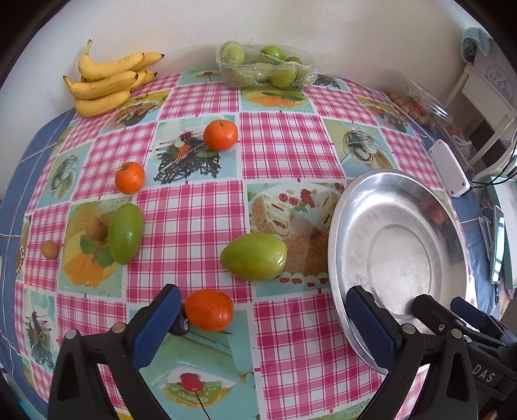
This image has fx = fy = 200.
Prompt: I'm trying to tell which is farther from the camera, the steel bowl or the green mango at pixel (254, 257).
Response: The steel bowl

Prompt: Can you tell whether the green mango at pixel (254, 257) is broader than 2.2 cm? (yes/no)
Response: Yes

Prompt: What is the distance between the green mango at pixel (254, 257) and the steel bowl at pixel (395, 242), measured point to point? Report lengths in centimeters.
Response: 17.4 cm

